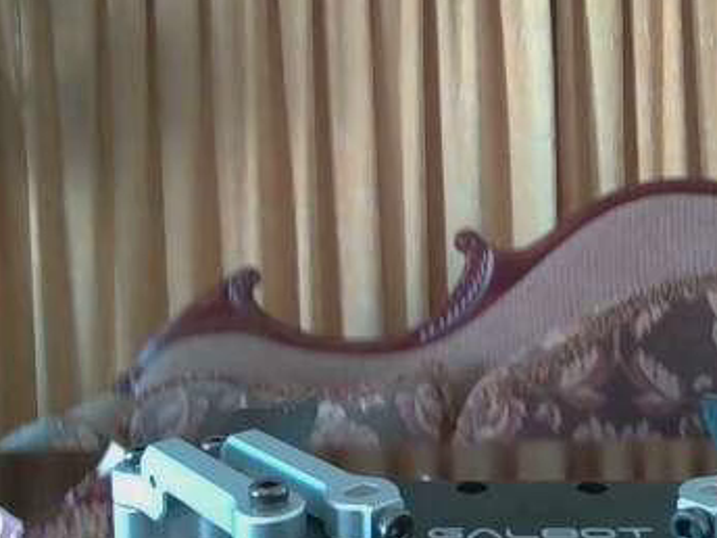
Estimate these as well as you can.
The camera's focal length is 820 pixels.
Q: Estimate depth: pixel (36,265).
A: approx. 2.75m
Q: Estimate depth: pixel (559,347).
A: approx. 1.72m
Q: Estimate depth: pixel (688,409).
A: approx. 1.60m
Q: Estimate depth: pixel (407,372).
A: approx. 1.89m
Q: Estimate depth: pixel (180,242).
A: approx. 2.70m
